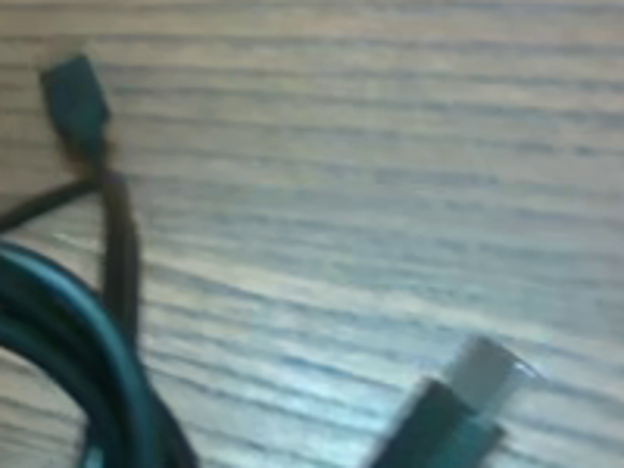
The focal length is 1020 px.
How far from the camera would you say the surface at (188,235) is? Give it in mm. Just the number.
261
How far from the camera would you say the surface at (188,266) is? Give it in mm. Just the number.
257
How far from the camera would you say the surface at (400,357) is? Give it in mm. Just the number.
250
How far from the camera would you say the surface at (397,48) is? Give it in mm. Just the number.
281
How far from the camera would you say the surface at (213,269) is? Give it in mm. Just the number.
257
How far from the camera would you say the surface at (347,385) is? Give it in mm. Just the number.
247
